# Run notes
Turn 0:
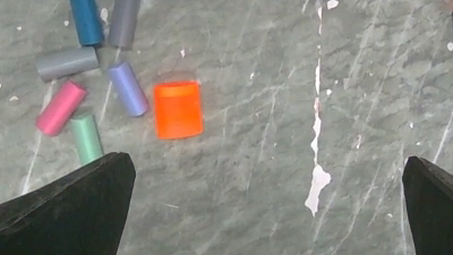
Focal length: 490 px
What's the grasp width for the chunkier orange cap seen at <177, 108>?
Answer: About 2.6 centimeters.
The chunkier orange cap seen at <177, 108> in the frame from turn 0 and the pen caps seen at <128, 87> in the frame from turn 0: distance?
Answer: 2.9 centimeters or so.
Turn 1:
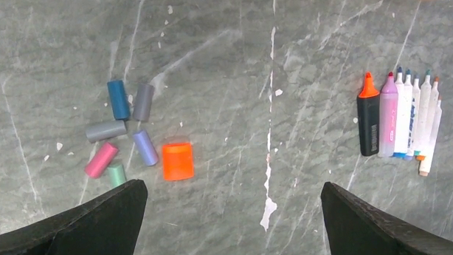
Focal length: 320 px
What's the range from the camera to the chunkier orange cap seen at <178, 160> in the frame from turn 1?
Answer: The depth is 28.3 centimeters.
